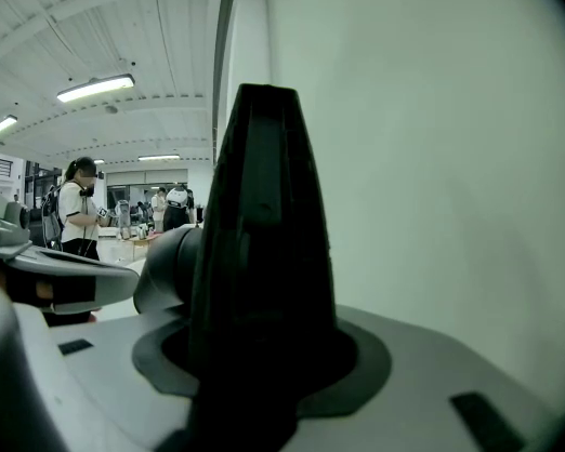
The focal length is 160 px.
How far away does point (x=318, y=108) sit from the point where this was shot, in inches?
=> About 14.3 inches.
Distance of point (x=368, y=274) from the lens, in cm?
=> About 28.9 centimeters.
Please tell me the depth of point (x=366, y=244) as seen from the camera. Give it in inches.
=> About 11.6 inches.
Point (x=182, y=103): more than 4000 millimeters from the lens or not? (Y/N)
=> N.
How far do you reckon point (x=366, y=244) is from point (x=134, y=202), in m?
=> About 5.802 meters.
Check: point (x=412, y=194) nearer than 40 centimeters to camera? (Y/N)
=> Y.
